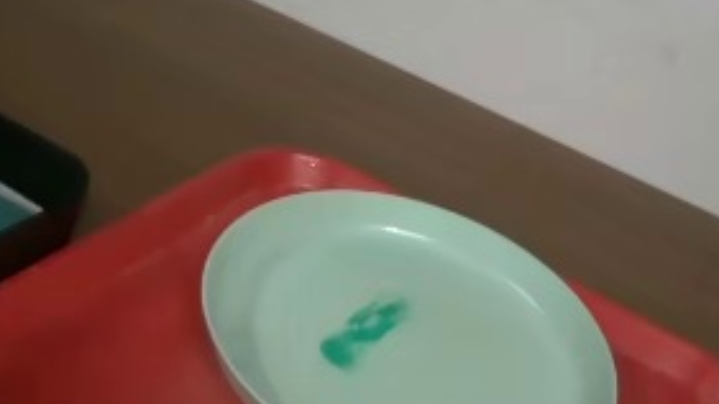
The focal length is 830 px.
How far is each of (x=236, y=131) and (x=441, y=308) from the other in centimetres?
18.2

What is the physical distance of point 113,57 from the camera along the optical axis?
1.805 ft

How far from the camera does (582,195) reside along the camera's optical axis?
57.6cm

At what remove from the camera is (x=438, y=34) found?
65.1 centimetres

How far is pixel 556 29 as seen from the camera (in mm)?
608

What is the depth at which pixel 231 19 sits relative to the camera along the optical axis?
662 millimetres

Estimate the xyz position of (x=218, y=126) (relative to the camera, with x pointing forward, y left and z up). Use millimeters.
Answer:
(515, 86, 47)

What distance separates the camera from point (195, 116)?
516mm

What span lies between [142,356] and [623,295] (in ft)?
0.918

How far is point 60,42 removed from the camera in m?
0.550

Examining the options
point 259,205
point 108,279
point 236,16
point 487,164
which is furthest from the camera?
point 236,16

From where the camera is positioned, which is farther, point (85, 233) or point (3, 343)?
point (85, 233)

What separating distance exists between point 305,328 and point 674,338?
0.191 m

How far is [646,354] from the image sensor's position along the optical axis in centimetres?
42.3

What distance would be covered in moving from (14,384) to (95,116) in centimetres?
21.2

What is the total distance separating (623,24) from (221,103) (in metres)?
0.290

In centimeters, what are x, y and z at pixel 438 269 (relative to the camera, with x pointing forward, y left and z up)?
(43.7, -4.2, -3.5)

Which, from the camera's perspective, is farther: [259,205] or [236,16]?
[236,16]

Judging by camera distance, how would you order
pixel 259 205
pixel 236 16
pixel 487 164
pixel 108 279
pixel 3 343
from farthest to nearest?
pixel 236 16
pixel 487 164
pixel 259 205
pixel 108 279
pixel 3 343

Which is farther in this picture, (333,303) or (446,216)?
(446,216)

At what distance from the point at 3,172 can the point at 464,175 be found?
0.286 metres

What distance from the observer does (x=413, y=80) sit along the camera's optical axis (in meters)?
0.660

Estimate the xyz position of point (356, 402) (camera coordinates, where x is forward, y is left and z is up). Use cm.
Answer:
(34.5, 0.1, -8.2)
